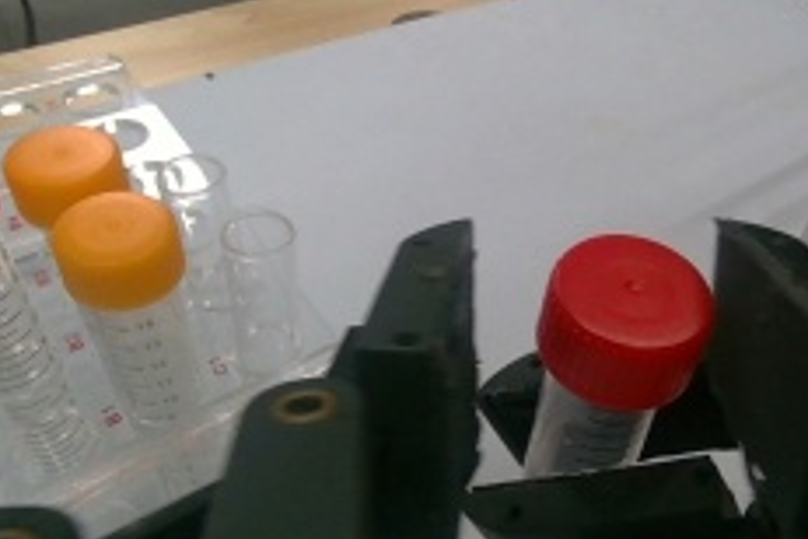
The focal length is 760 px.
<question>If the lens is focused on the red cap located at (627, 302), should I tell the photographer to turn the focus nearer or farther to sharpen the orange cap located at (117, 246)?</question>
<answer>farther</answer>
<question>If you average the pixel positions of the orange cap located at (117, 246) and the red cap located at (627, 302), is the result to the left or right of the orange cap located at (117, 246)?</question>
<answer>right</answer>
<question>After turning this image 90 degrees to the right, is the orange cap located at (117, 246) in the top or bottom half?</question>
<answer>top</answer>
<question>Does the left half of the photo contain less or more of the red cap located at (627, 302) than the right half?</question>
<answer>less</answer>
